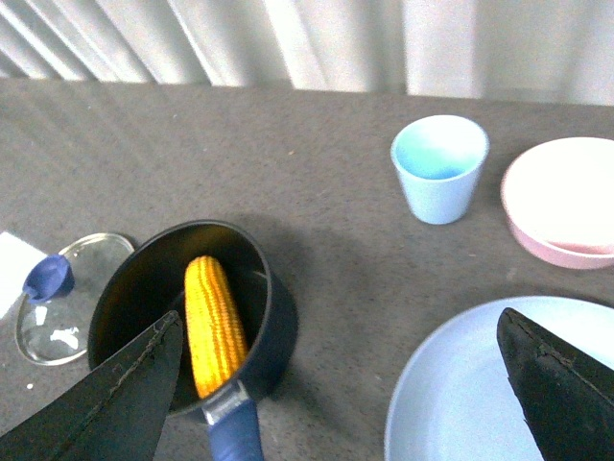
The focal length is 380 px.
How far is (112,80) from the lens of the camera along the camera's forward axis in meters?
0.77

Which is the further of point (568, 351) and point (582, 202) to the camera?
point (582, 202)

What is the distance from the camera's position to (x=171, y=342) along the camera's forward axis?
9.2 cm

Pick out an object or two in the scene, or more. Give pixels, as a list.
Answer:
- pot (279, 331)

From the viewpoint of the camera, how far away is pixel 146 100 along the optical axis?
69.2 cm

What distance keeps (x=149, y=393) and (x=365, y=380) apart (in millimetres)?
266

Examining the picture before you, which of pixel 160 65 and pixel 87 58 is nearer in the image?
pixel 160 65

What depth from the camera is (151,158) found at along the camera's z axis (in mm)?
586

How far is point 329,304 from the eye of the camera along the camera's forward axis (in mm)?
366

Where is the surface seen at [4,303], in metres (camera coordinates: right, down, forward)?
(-0.401, 0.090, 0.500)

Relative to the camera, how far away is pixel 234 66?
23.20 inches

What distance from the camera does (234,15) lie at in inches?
20.76

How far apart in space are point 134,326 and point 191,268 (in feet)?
0.25

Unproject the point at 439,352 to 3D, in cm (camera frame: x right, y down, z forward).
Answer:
(10.1, 9.0, 29.1)

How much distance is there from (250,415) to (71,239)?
0.42 metres

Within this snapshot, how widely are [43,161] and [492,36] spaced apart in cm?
72.9

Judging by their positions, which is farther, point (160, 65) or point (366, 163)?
point (160, 65)

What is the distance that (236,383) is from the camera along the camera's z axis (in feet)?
0.89
